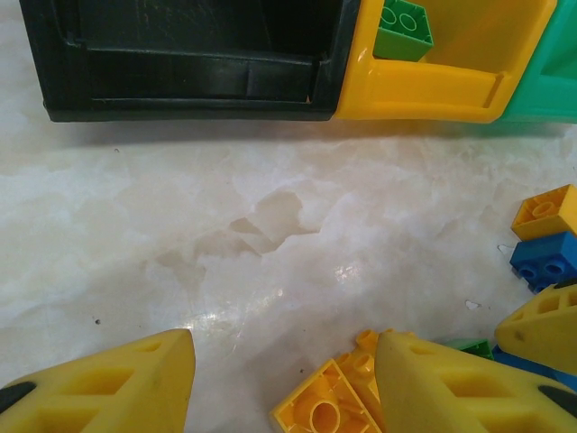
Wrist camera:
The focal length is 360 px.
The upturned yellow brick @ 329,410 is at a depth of 14 cm.
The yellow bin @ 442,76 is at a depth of 19 cm.
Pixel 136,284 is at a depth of 15 cm.
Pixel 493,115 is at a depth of 21 cm.
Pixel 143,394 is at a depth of 6 cm.
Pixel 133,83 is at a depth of 13 cm.
